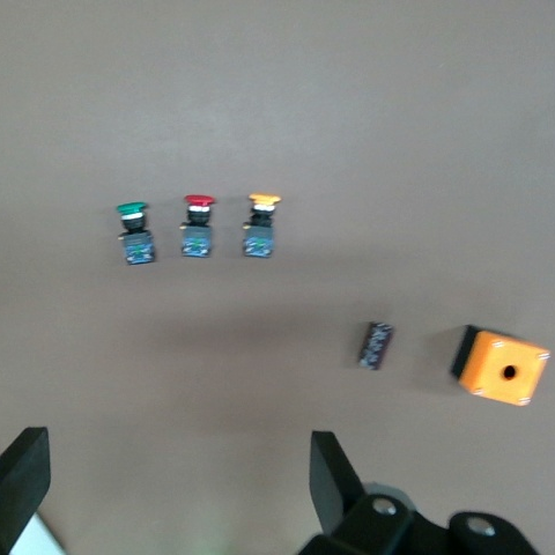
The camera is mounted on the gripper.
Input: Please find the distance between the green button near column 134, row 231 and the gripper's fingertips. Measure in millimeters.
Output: 449
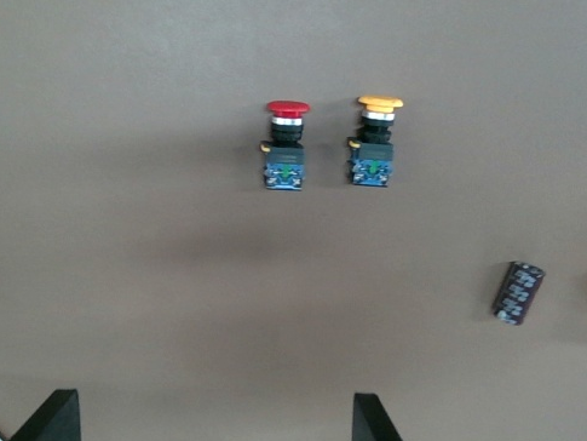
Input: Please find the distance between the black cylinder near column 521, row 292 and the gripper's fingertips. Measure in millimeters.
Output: 425
